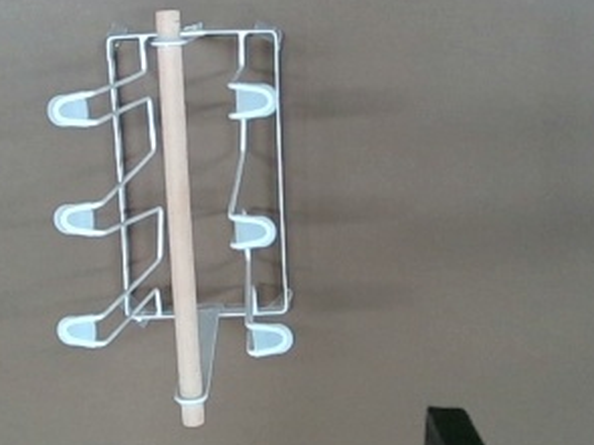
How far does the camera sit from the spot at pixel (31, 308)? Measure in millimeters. 647
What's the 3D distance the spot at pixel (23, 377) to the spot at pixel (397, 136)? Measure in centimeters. 37.2
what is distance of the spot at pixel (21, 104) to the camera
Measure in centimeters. 60.5
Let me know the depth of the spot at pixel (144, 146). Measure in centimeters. 61.9
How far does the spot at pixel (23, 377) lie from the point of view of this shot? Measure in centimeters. 66.2
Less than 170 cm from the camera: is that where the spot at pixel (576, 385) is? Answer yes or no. yes
